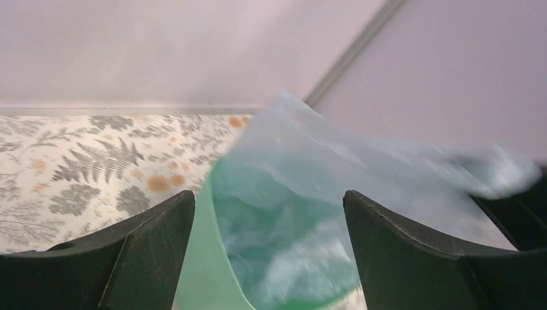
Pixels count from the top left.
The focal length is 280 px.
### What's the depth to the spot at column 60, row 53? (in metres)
0.46 m.

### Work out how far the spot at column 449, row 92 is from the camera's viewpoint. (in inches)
26 in.

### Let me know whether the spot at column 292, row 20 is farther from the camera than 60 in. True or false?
False.

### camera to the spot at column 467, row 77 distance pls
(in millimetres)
628 mm.

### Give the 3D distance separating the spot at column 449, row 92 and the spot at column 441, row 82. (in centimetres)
3 cm.

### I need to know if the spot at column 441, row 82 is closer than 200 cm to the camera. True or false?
True.

